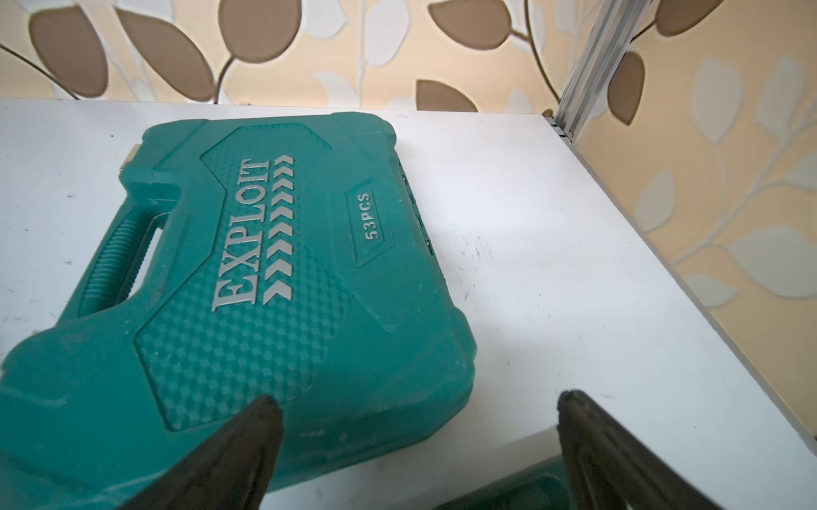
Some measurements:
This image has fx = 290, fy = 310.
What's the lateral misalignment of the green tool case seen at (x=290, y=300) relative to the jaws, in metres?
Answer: Left: 0.065 m
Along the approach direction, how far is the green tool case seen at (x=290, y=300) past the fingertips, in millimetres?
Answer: 51 mm
